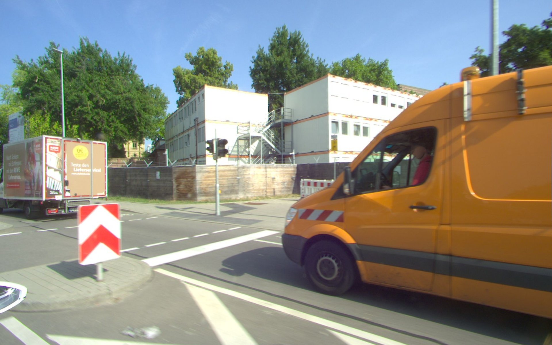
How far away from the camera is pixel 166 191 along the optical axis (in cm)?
1726

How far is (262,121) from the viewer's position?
2650 centimetres

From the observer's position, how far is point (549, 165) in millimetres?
2552

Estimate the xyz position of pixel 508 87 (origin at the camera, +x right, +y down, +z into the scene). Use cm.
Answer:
(231, -86, 281)

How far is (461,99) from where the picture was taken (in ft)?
9.98

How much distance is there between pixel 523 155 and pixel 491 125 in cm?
39

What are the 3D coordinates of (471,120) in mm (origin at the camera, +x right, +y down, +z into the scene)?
(2037, -577, 2940)

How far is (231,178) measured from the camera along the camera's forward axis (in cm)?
1722

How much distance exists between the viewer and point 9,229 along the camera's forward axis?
8.29 m

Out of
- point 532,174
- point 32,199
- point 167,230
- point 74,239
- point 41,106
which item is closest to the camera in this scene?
point 532,174

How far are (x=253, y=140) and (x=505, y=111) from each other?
78.3ft

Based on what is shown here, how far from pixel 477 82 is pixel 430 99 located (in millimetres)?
450

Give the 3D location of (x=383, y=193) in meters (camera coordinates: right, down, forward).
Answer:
(1.27, 0.17, 3.33)

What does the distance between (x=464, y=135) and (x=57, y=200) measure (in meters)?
13.1

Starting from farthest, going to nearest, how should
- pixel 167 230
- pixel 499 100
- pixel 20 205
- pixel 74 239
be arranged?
pixel 20 205 > pixel 167 230 > pixel 74 239 > pixel 499 100

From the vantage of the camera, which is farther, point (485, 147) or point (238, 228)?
point (238, 228)

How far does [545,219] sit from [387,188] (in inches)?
55.0

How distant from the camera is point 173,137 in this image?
34.7 m

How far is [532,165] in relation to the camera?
2.61 meters

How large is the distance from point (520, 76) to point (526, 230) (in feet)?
4.75

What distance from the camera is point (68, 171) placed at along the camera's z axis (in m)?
10.4

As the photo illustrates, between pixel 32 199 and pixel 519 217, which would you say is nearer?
pixel 519 217

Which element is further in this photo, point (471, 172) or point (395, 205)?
point (395, 205)
